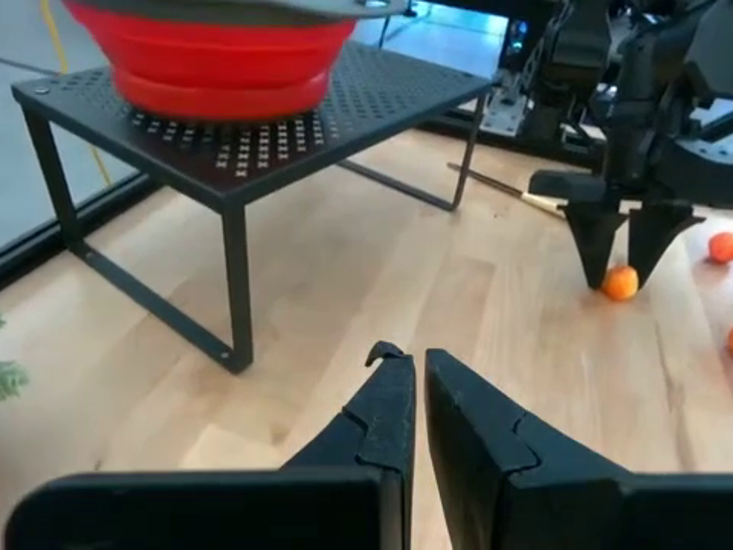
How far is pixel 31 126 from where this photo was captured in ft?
1.144

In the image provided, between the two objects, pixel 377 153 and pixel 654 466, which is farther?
pixel 377 153

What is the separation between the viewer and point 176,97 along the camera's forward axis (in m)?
0.277

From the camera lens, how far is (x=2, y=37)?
11.612 feet

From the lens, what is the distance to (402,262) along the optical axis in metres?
0.448

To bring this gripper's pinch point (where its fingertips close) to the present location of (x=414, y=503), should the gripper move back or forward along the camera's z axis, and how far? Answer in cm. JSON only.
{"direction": "forward", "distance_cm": 15.7}

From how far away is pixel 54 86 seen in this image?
0.342 m

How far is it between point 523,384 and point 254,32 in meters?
0.275

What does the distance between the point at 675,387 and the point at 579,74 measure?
41.6cm

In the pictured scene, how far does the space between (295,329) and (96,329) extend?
0.457 ft

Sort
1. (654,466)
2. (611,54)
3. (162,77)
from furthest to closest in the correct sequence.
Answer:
1. (611,54)
2. (654,466)
3. (162,77)

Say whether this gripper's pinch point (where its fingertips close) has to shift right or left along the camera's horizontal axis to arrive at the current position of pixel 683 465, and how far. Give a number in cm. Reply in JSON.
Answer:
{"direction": "right", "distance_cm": 18.6}

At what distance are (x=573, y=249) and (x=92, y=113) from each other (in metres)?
0.426

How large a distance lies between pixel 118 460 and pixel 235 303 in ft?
0.351

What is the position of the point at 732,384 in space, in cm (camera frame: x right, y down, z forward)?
(27.2, 8.1, 36.1)

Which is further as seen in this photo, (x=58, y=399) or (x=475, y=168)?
(x=475, y=168)

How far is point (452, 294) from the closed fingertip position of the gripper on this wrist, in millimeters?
314

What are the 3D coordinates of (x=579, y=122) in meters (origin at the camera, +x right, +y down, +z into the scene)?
(0.287, -0.205, 0.663)

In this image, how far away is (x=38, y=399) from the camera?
11.76 inches

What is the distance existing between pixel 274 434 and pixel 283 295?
0.130 m

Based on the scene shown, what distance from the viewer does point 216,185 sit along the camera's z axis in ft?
0.826

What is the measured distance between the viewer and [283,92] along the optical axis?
29.3cm

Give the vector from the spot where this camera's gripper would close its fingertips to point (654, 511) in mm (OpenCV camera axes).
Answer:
(10, -3, -74)

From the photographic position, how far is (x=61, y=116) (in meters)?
0.309

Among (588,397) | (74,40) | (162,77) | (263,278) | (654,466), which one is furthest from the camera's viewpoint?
(74,40)

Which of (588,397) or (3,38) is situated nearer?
(588,397)

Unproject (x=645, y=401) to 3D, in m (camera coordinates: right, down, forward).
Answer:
(0.195, 0.088, 0.341)
